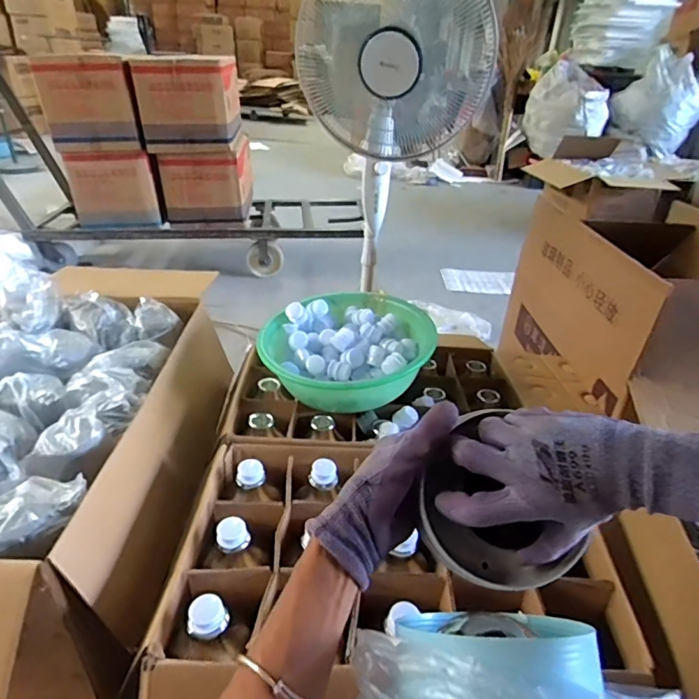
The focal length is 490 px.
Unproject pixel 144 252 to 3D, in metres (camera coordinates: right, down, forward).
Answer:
(-0.863, -0.407, 2.075)

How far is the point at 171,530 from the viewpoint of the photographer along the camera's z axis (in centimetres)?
78.2

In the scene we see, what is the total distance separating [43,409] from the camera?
800 millimetres

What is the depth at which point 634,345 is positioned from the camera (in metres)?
0.83

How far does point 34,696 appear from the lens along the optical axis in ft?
2.21

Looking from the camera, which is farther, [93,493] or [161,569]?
[161,569]

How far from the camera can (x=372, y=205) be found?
126.5 cm

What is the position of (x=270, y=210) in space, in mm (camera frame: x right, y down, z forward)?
(-376, -666, 2355)

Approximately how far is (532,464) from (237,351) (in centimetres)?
141.6

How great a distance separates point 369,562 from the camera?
35.0cm

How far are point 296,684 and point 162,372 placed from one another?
2.247 ft

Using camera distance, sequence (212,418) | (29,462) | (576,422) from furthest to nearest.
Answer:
(212,418) > (29,462) > (576,422)

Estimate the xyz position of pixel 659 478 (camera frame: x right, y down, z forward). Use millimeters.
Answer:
(187, 78, 297)

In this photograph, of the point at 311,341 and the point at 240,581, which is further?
the point at 311,341

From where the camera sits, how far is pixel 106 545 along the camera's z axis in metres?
0.64

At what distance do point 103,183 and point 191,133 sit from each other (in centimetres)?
38.0

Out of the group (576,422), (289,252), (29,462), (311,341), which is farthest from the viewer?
(289,252)

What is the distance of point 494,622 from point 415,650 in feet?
0.25

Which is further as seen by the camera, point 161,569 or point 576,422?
point 161,569

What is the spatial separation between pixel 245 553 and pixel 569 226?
924 mm

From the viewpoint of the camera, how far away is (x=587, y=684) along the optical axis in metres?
0.28

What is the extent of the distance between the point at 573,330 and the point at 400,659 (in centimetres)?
86.4

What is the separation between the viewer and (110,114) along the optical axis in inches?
64.10
